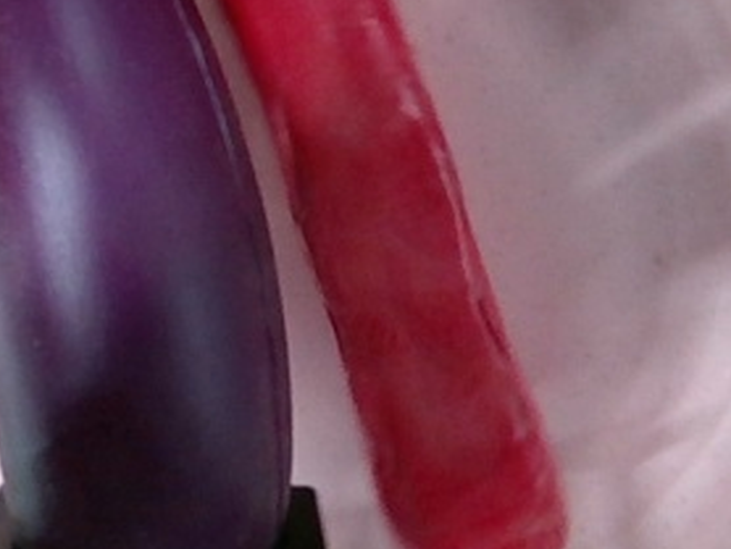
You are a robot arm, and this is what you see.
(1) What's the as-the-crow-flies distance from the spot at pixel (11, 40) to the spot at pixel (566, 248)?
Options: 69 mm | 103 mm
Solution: 103 mm
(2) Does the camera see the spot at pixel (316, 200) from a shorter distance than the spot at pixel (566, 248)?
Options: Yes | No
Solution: Yes
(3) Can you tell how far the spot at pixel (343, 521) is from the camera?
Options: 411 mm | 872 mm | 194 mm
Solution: 194 mm
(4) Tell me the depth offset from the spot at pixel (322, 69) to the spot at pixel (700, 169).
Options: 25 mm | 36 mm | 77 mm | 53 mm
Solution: 36 mm
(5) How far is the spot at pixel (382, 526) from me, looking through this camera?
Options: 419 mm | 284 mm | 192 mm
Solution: 192 mm
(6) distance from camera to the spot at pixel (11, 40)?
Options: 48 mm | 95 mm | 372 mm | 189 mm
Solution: 95 mm
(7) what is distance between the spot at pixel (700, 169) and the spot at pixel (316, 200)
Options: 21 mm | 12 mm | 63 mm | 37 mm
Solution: 63 mm
